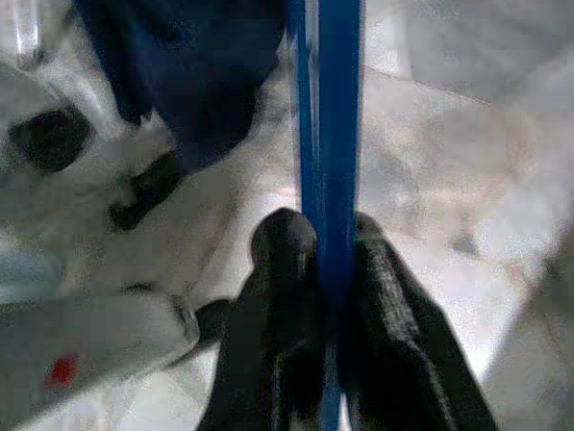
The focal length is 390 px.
Q: What's the length of the vector from the point at (346, 5) to the point at (48, 39), in m? Format: JSON
A: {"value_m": 1.003}
Q: Which is closer to where the photo was taken from, the point at (398, 197) or the point at (346, 5)? Format: JSON
A: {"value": "point at (346, 5)"}
Q: camera to the point at (224, 234) distance pls
[m] Format: JSON
A: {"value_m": 0.739}
Q: Which one is closer up, the point at (48, 39) or the point at (516, 320)? Format: JSON
A: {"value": "point at (516, 320)"}
Q: What distance separates the point at (28, 216) from the camera, in m? Format: JSON
A: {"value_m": 0.801}
Q: What's the depth to the point at (53, 139), in m? Format: JSON
A: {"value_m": 0.437}
